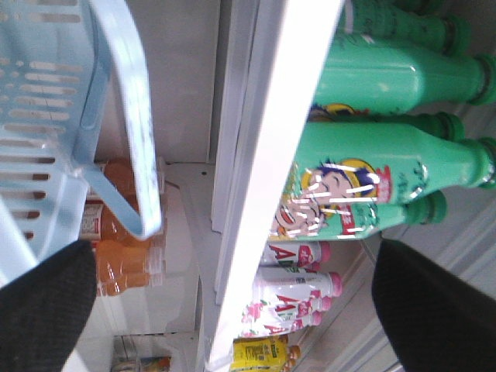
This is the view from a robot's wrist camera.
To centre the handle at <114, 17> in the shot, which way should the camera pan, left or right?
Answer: Left.
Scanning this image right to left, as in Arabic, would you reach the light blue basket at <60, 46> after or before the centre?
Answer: After.
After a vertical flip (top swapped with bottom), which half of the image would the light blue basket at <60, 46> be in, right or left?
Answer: Left.
